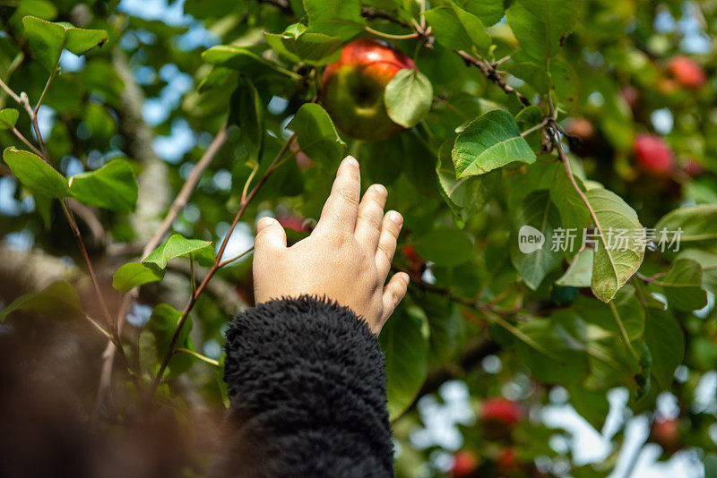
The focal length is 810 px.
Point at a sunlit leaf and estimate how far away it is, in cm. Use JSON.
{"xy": [489, 145], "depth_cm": 48.9}
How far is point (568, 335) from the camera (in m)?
0.661
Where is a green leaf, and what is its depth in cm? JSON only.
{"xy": [404, 357], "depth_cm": 64.3}
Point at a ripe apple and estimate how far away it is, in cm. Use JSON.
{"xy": [363, 88], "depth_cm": 58.6}
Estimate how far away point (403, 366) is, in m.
0.642
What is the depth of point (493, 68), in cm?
56.7
